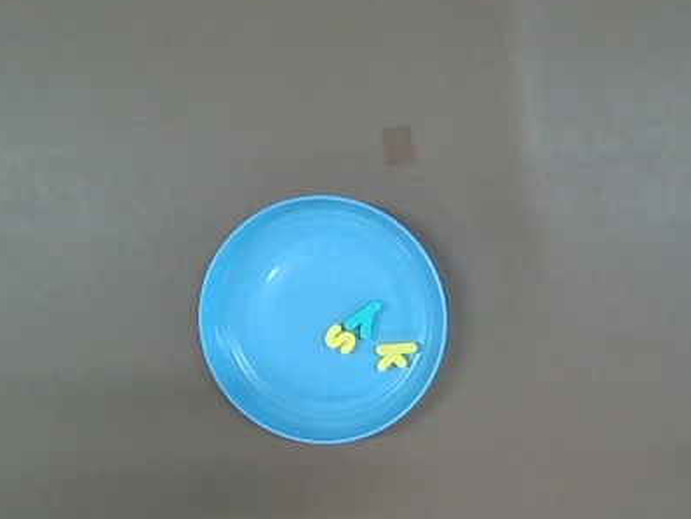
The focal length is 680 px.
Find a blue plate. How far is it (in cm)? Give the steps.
Position in the image: (308, 260)
Opposite edges: (268, 210), (378, 431)
Apparent span = √((378 - 268)² + (431 - 210)²) = 247 px
Real span ≈ 19.6 cm
Distance from the camera = focal length × real span / apparent span = 680 × 19.6 / 247 = 54.0 cm
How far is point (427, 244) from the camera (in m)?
0.55
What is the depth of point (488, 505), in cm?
57.4
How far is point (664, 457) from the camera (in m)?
0.56
